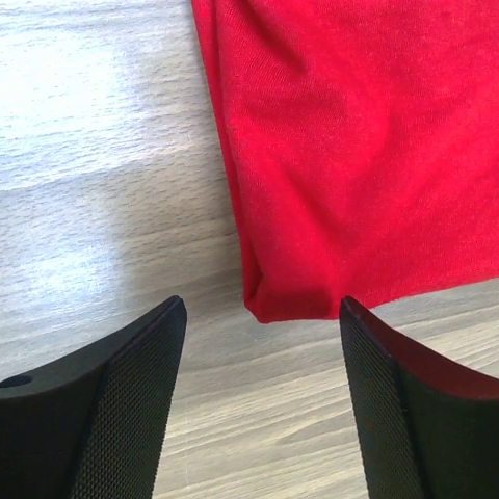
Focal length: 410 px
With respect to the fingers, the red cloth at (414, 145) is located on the right.
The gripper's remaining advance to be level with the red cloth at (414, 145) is 4.9 centimetres.
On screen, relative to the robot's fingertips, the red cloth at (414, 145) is higher.
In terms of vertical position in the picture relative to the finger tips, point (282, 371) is further down.
